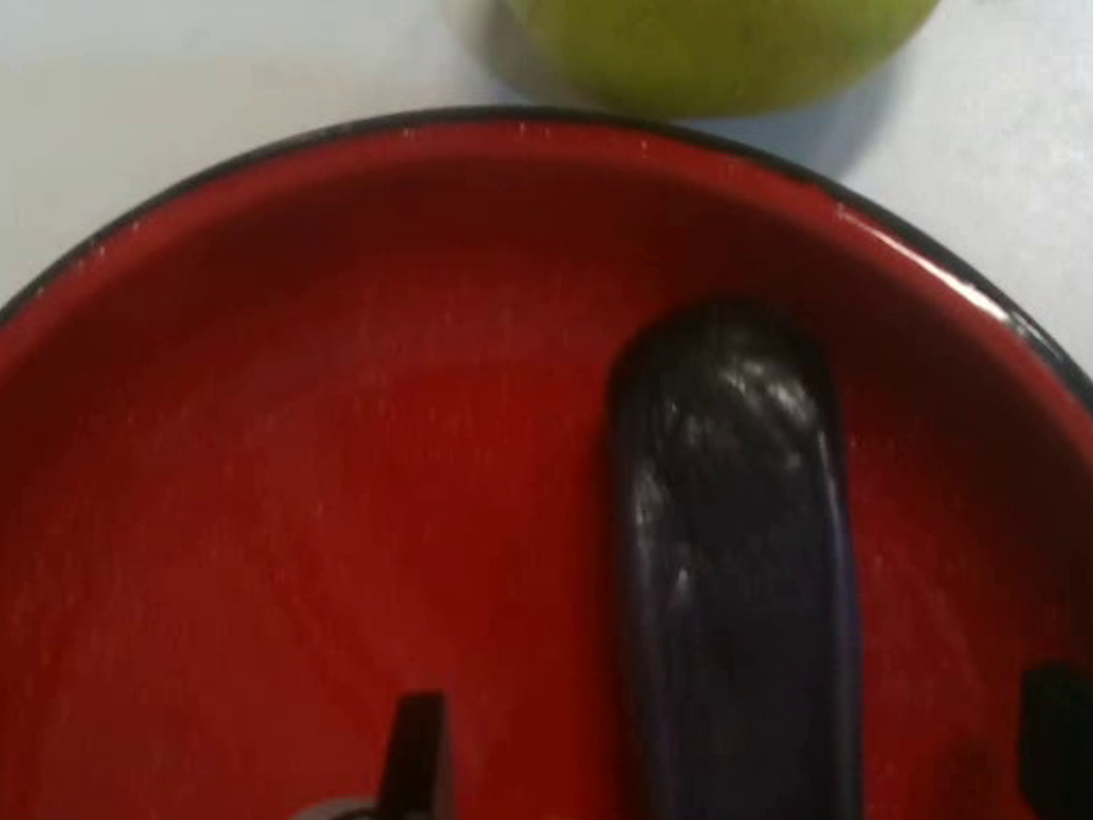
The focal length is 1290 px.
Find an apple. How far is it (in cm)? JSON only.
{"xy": [671, 52], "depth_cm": 20.4}
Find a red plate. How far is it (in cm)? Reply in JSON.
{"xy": [259, 477], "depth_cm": 24.9}
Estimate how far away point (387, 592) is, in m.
0.24
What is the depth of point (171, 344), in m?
0.24
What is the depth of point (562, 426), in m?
0.24
